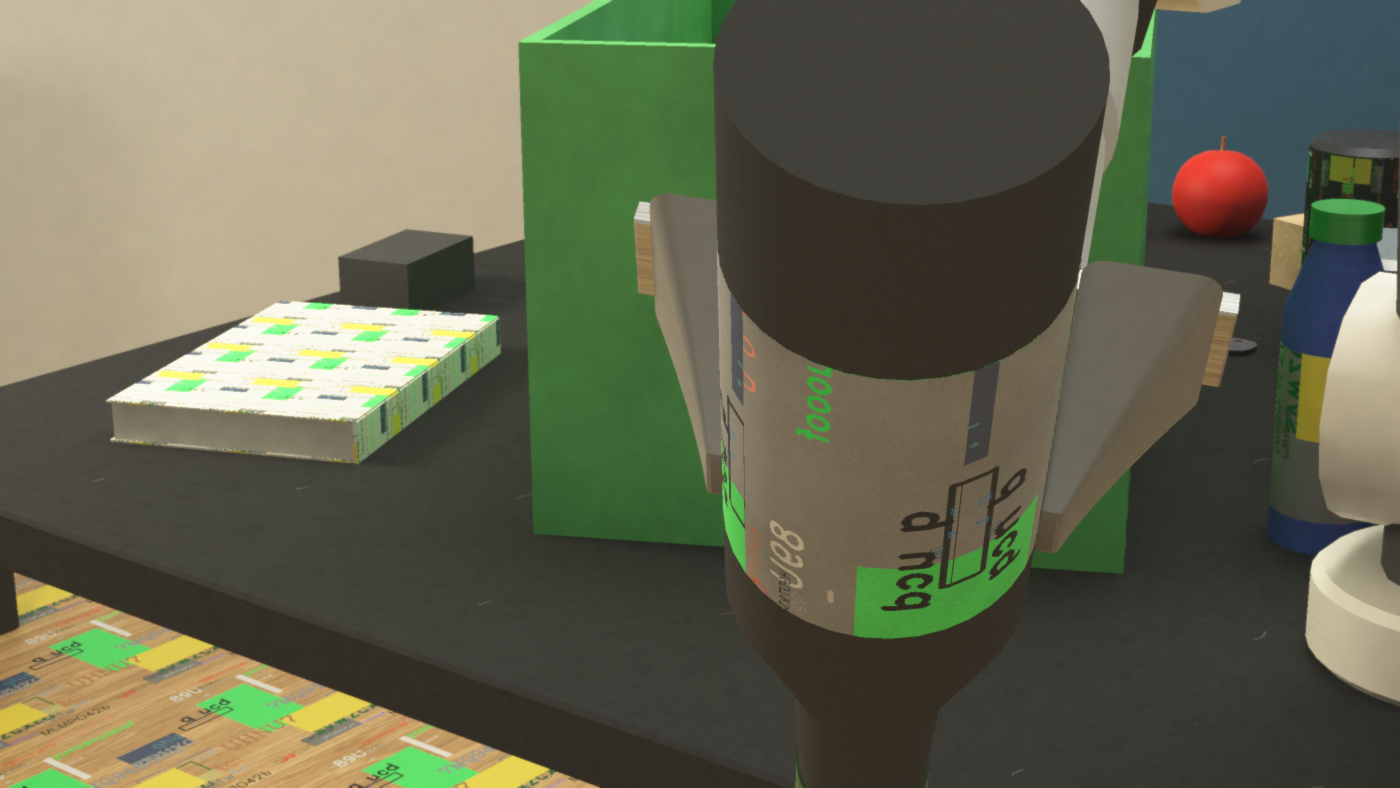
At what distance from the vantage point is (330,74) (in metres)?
3.89

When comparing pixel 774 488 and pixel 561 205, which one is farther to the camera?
pixel 561 205

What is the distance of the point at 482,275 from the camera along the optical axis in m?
1.46

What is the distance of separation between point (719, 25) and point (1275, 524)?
478mm

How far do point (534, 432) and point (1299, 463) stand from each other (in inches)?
13.09

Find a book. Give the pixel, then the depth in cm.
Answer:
(307, 381), 116.5 cm

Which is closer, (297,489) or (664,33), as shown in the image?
(297,489)

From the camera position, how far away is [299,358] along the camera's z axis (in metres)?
1.21

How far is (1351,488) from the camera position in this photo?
0.84 m

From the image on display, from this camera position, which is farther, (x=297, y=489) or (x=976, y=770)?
(x=297, y=489)

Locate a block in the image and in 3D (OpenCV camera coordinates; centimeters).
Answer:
(408, 271), at (-17.4, -7.3, 135.0)

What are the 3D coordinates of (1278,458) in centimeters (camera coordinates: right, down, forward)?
(25.2, 2.8, 98.8)

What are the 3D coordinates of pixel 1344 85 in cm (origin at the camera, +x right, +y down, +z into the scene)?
(46.5, -22.2, 163.5)

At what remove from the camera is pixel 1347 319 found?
841 mm

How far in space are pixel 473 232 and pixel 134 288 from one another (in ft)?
2.29

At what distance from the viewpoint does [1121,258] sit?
92.5 centimetres

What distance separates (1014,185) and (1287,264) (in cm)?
112.9

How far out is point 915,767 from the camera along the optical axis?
491mm

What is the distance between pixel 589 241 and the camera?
3.180 ft
